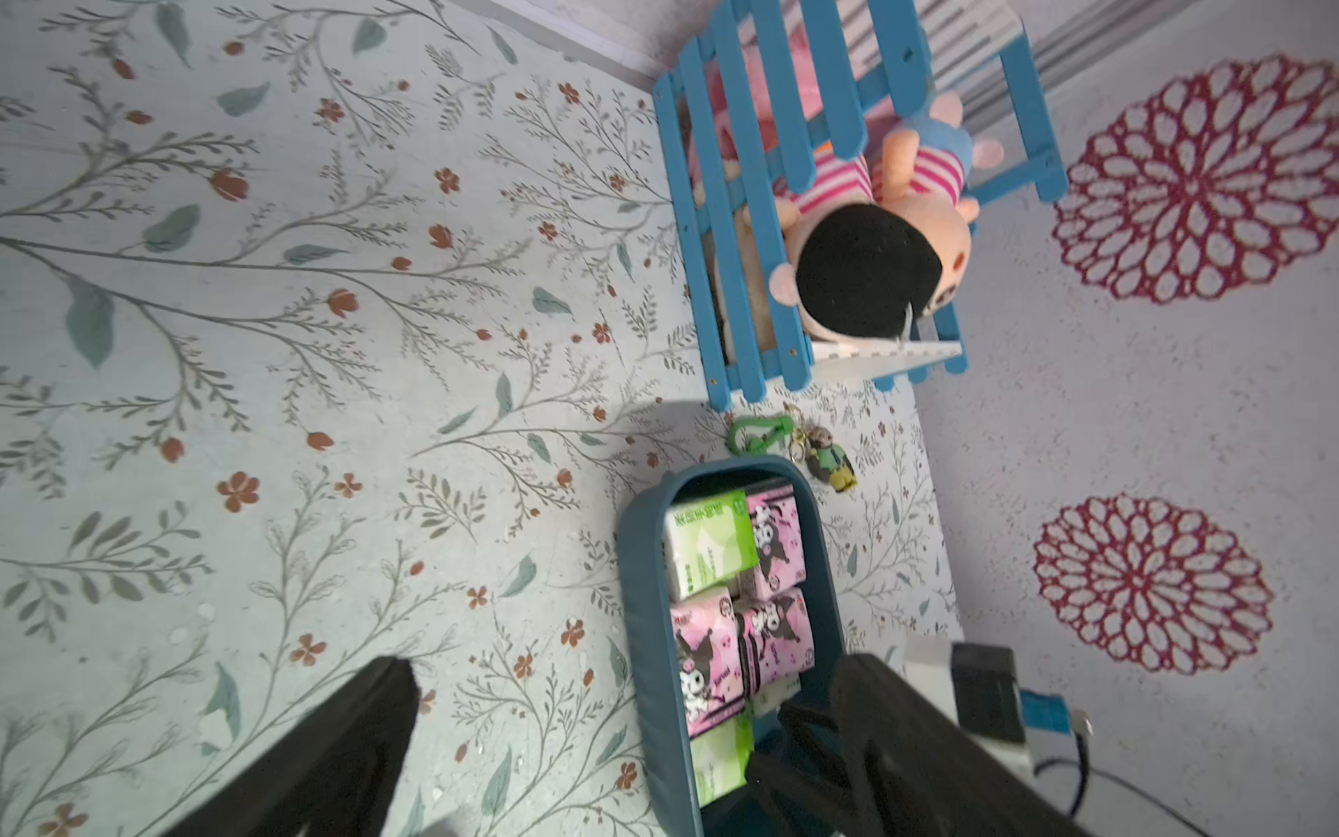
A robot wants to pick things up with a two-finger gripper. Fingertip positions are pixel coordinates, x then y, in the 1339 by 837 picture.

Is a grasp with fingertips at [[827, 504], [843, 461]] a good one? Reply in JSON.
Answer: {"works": true}

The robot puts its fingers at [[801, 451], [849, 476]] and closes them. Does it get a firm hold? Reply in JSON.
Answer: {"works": true}

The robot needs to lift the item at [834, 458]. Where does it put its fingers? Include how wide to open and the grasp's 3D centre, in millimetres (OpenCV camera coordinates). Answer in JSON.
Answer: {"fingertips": [[819, 420], [826, 505]], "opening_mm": 85, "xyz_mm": [196, 46, 490]}

